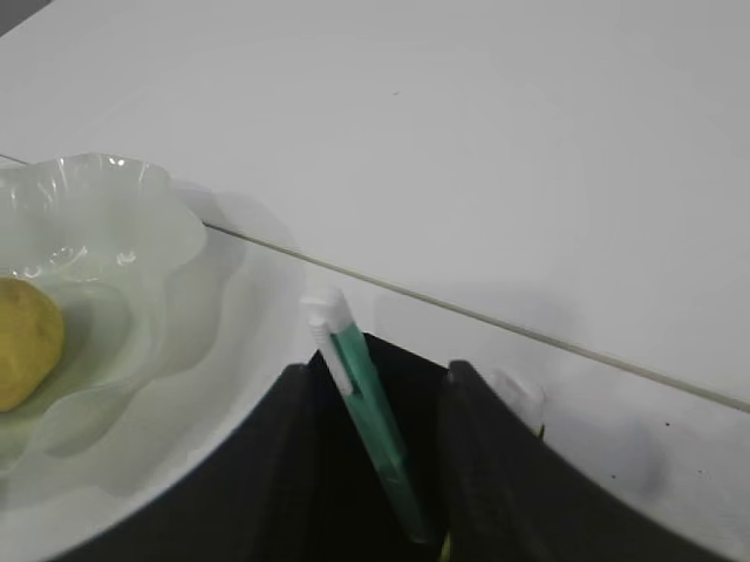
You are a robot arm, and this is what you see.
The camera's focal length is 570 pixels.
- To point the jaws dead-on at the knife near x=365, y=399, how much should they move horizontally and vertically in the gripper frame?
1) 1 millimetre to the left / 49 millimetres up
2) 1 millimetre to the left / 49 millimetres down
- 2) 1 millimetre to the left / 49 millimetres down
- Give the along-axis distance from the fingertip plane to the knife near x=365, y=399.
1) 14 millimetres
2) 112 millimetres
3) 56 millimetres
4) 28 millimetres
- 3) 56 millimetres
